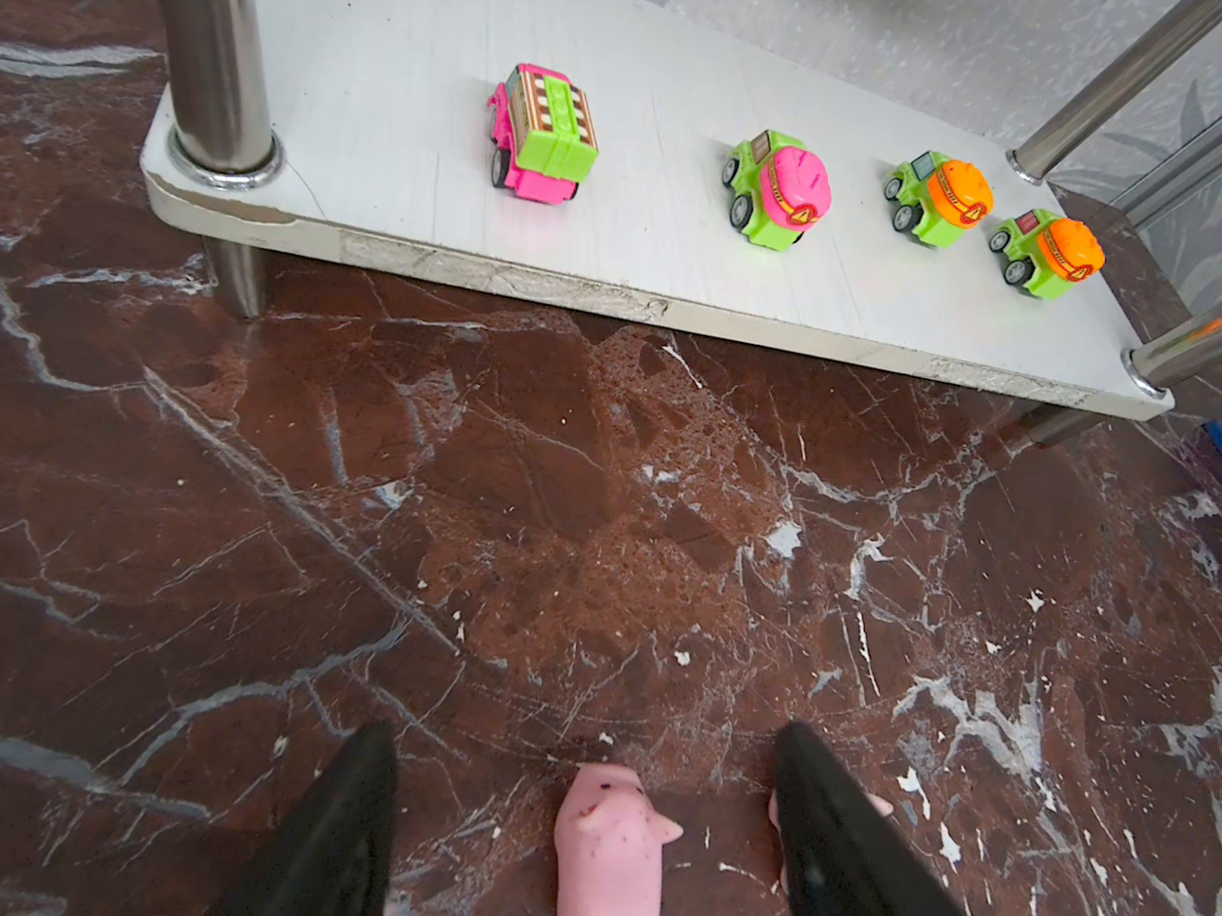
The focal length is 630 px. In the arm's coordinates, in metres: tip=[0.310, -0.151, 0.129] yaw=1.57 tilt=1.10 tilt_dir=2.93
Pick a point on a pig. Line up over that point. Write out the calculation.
Pig: at (605, 873)
Where the gripper would land: (431, 813)
Gap right in the picture ~ 0.045 m
Gap up in the picture ~ -0.014 m
Picture right, in the arm's axes = (cos(yaw), sin(yaw)) = (cos(1.57), sin(1.57)) = (0.001, 1.000)
Picture up, in the arm's axes = (-sin(yaw), cos(yaw)) = (-1.000, 0.001)
Move = gap right * picture right + gap up * picture up = 0.045 * (0.001, 1.000) + (-0.014) * (-1.000, 0.001) = (0.014, 0.045) m
New position = tip + move = (0.310, -0.151) + (0.014, 0.045) = (0.324, -0.106) m
Distance to move = sqrt(0.014**2 + 0.045**2) = 0.047 m
Lined up already (within 0.02 m)? 0.047 >= 0.02, so no
